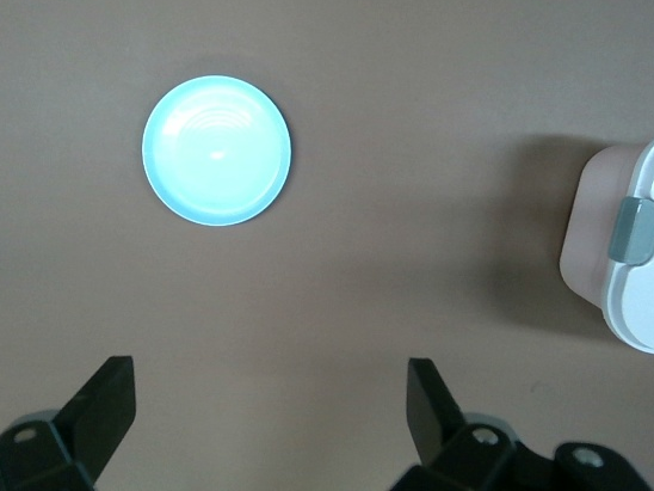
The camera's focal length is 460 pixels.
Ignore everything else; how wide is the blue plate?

I'd put it at 0.184 m.

